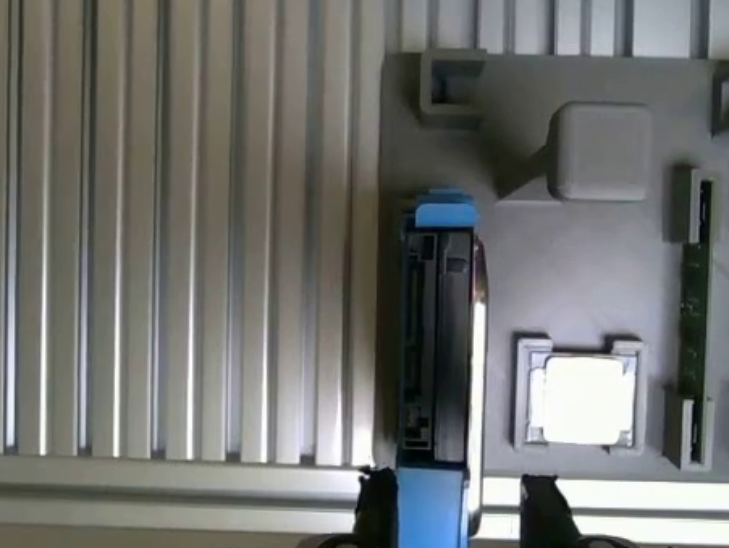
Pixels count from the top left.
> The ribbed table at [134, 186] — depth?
337 millimeters
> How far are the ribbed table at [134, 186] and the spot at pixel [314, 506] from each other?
192 millimeters
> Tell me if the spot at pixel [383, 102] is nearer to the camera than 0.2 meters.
No
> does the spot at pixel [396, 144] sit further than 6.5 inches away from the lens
Yes
